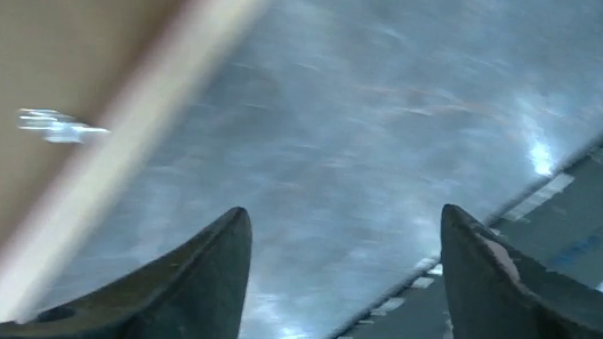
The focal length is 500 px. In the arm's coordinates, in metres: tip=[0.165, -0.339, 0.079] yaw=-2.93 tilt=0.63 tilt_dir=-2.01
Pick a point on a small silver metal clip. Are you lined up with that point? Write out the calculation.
Small silver metal clip: pixel (58, 128)
Spot straight below the gripper: (278, 141)
Offset right in the image ≈ -0.079 m
Offset up in the image ≈ 0.018 m
Image right, in the arm's axes = (cos(yaw), sin(yaw)) = (cos(-2.93), sin(-2.93)) = (-0.978, -0.210)
Image up, in the arm's axes = (-sin(yaw), cos(yaw)) = (0.210, -0.978)
Move = offset right × image right + offset up × image up = -0.079 × (-0.978, -0.210) + 0.018 × (0.210, -0.978) = (0.081, -0.001) m
Target = tip + move = (0.165, -0.339) + (0.081, -0.001) = (0.246, -0.340) m
Distance to move = √(0.081² + (-0.001)²) = 0.081 m
Lined up (within 0.02 m)? 0.081 ≥ 0.02, so no
